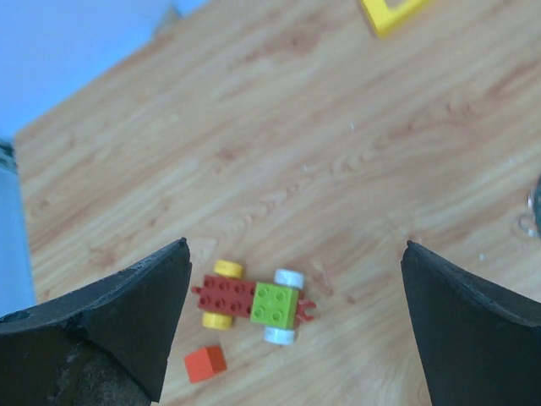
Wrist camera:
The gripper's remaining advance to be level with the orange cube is 15 mm.
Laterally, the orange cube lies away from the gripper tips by 83 mm left.
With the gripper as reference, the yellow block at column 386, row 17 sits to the right.
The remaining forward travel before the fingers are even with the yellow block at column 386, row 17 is 322 mm.
